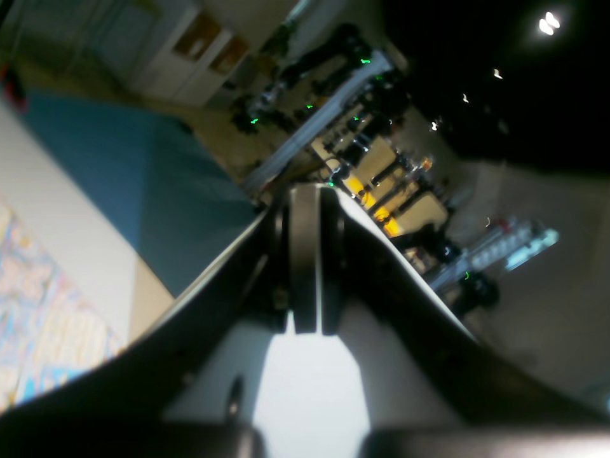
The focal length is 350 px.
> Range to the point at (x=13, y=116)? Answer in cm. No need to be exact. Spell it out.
seventy-two centimetres
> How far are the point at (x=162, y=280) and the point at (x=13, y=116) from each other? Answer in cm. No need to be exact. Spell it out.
forty-five centimetres
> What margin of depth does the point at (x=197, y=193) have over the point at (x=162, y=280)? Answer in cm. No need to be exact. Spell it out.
thirty-five centimetres
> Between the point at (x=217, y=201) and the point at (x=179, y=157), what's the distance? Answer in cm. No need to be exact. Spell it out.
nineteen centimetres
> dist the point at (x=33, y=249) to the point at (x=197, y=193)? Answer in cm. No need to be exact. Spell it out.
fifty-seven centimetres
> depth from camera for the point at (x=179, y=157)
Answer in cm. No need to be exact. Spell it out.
one hundred seventeen centimetres
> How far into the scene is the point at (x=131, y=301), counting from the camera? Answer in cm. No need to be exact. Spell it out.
sixty-six centimetres
